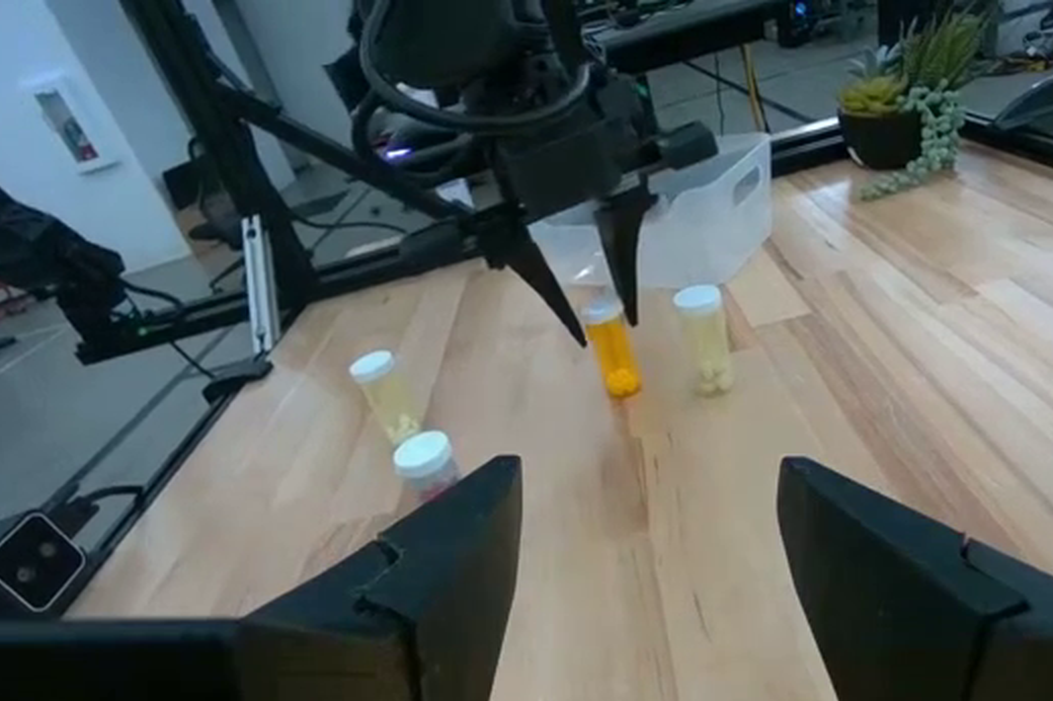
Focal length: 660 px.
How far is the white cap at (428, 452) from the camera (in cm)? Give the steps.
Physical size ~ 2.6 cm
Endpoints: (396, 466), (450, 444)
Apparent size = sqrt((450 - 396)**2 + (466 - 444)**2) = 58 px
Distance = focal length * physical size / apparent size = 660 * 2.6 / 58 = 29.6 cm
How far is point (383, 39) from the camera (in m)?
0.265
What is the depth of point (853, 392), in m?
0.352
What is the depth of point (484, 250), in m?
0.353
